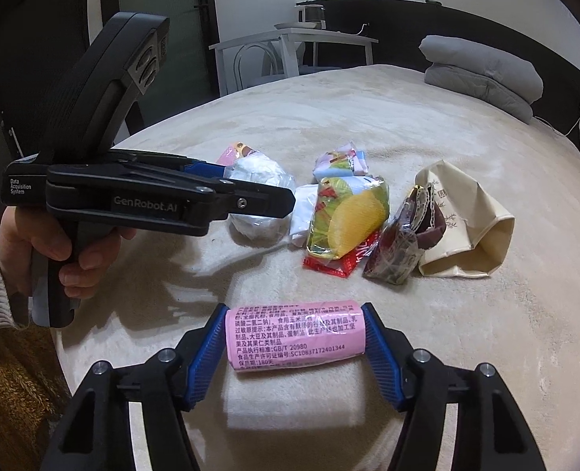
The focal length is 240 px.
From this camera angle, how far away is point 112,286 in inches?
6.42

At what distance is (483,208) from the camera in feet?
0.40

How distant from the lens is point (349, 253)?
0.15 m

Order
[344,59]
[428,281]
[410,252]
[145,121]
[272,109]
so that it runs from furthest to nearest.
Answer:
1. [344,59]
2. [145,121]
3. [272,109]
4. [428,281]
5. [410,252]

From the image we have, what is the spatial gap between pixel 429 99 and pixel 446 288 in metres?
0.69

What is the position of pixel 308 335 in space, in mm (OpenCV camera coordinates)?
(8, 42, 97)

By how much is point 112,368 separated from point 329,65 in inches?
84.43

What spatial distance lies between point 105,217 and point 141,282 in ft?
0.34

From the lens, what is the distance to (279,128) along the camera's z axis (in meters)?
0.34

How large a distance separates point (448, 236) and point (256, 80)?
1541 millimetres

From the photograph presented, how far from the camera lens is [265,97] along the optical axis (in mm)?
527

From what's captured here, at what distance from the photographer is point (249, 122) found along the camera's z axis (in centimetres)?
37.9

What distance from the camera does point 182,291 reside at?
155 millimetres

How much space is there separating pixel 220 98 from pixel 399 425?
728mm

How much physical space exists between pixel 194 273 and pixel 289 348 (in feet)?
0.33

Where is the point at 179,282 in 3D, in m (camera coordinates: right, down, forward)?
(-0.080, 0.033, 0.161)

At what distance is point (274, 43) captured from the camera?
4.191ft

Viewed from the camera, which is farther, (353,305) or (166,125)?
(166,125)

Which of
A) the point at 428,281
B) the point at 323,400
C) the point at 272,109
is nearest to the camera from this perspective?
the point at 323,400

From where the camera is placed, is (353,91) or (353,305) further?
(353,91)

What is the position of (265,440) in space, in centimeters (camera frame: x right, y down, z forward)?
(-1.2, 10.0, 8.7)

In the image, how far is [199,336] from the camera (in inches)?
3.42
